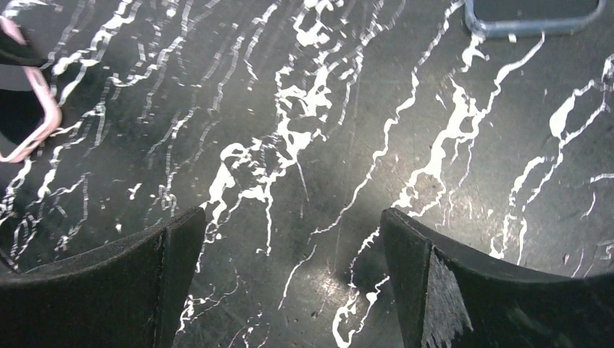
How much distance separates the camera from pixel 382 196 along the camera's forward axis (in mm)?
218

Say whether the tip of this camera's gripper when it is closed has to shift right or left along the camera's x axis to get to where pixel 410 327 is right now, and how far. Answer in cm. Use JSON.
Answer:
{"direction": "right", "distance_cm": 4.4}

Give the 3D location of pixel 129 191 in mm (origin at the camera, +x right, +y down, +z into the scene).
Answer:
(-155, 13, 272)

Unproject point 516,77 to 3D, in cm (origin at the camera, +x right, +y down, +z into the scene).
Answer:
(13.8, -6.5, 20.4)

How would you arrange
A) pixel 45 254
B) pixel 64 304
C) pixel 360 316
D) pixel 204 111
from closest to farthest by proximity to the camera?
pixel 64 304 < pixel 360 316 < pixel 204 111 < pixel 45 254

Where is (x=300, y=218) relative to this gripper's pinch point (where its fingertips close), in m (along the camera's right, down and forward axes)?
(0.002, 0.013, 0.081)

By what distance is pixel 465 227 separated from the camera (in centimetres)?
20.2

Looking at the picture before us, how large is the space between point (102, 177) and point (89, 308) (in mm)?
254

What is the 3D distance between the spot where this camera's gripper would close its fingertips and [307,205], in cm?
8.2

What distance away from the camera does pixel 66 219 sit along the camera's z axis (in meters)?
0.29

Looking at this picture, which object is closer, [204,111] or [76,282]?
[76,282]

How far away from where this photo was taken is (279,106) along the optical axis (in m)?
0.24

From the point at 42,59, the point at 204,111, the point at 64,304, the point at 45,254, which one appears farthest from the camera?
the point at 42,59

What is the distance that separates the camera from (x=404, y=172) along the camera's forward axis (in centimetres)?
21.6

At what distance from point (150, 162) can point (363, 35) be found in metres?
0.20

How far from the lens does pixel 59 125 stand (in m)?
0.30

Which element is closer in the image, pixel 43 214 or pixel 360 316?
pixel 360 316

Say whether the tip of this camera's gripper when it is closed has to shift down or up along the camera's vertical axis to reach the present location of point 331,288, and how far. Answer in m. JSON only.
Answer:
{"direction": "down", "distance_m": 0.060}

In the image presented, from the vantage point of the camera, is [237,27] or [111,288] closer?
[111,288]

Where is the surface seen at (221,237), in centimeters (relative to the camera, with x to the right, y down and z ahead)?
(-6.7, 4.7, 24.5)

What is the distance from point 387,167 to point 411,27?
0.10 m

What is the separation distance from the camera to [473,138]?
20.7cm

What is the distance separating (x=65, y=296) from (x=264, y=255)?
176 millimetres

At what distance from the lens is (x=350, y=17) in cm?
23.8

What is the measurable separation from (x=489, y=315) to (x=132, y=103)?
1.011ft

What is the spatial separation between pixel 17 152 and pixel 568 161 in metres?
0.46

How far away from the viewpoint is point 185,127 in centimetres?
26.5
